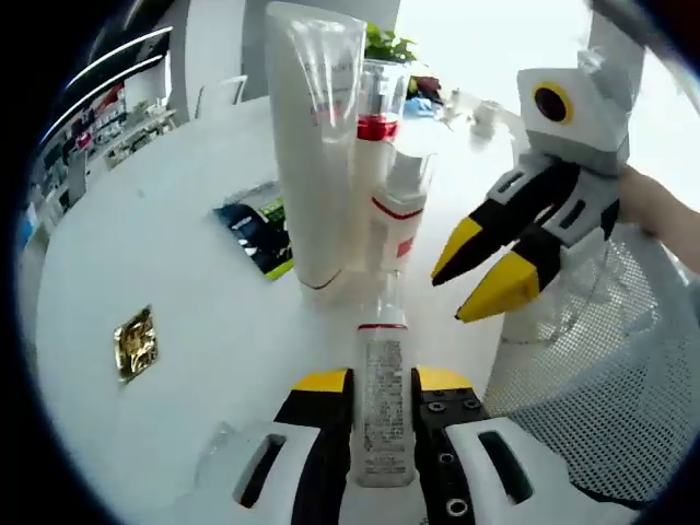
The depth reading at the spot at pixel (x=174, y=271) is 6.8 in.
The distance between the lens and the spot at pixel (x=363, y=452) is 2.9 in.
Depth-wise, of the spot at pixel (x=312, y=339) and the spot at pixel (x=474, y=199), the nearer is the spot at pixel (x=312, y=339).
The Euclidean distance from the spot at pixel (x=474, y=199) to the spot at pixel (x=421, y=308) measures 9.2 in.
